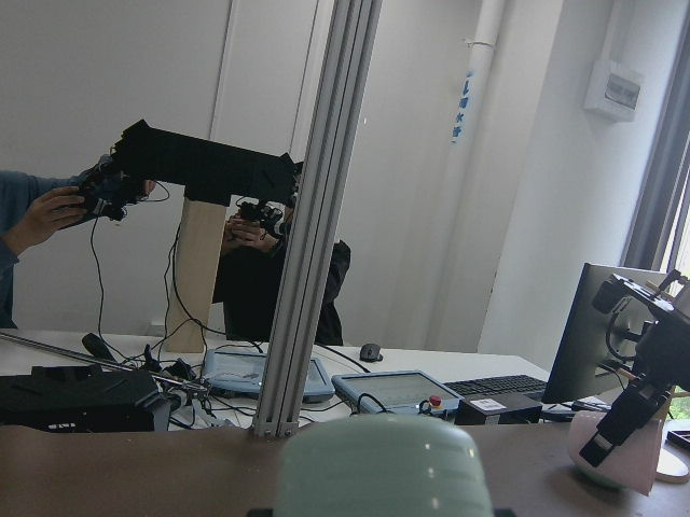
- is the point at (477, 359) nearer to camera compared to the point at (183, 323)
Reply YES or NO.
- NO.
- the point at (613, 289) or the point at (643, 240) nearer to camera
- The point at (613, 289).
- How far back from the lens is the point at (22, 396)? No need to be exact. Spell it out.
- Two feet.
